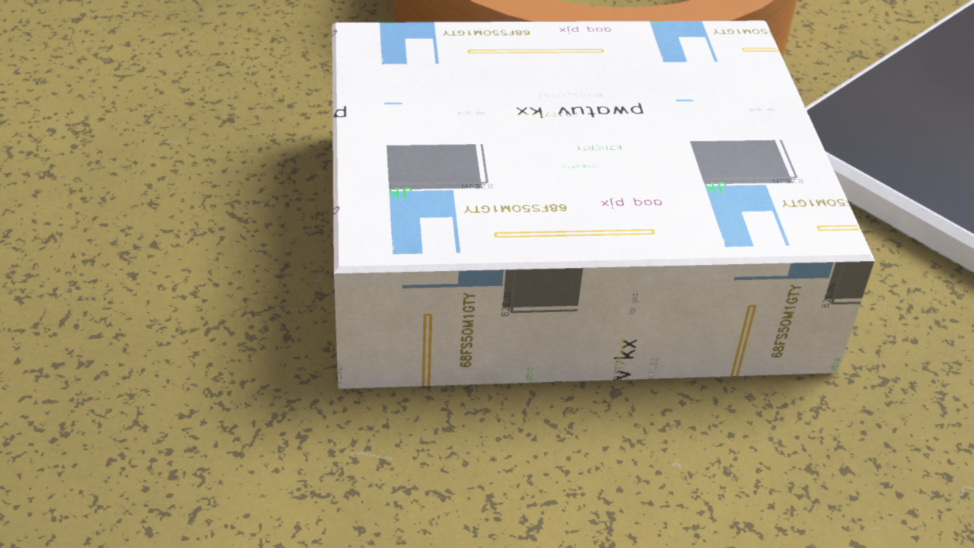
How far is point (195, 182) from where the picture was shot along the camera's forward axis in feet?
0.886

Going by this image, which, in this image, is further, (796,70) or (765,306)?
(796,70)

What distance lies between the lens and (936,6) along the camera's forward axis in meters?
0.337

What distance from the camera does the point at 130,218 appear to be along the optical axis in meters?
0.261

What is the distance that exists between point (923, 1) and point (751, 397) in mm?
153

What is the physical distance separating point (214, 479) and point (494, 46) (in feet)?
0.333

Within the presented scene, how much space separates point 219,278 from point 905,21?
186mm

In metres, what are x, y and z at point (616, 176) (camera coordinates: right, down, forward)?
(0.023, -0.017, 0.232)

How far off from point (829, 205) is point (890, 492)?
4.9cm

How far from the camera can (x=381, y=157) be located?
233mm

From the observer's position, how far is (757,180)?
23.3 centimetres

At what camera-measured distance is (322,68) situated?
303mm

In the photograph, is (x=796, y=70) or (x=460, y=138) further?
(x=796, y=70)

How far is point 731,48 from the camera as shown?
265 millimetres

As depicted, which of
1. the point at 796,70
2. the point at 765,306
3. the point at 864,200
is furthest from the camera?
the point at 796,70

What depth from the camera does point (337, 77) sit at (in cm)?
25.0

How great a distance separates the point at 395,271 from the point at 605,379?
4.6 cm

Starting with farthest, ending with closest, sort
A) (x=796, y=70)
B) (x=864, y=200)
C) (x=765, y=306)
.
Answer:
1. (x=796, y=70)
2. (x=864, y=200)
3. (x=765, y=306)

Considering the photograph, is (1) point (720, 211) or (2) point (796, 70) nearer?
(1) point (720, 211)

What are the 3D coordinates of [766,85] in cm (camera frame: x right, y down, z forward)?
(5.4, -3.6, 25.5)

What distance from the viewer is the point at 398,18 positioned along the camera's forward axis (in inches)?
12.35

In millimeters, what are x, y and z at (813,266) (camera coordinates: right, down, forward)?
(54, -1, 220)
